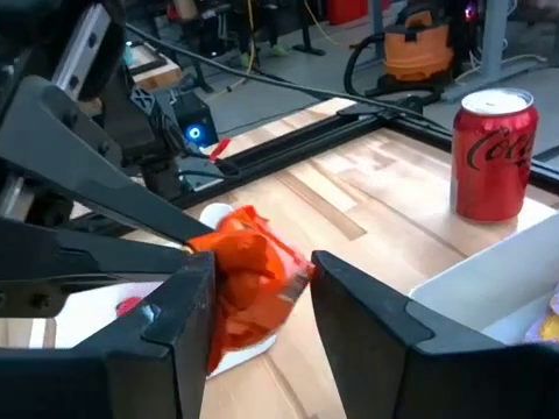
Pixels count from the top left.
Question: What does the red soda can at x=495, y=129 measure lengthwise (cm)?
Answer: approximately 12.5 centimeters

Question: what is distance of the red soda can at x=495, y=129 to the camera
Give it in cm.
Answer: approximately 32.7 centimeters

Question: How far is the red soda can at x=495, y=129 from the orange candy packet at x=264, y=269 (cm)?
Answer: approximately 32.6 centimeters

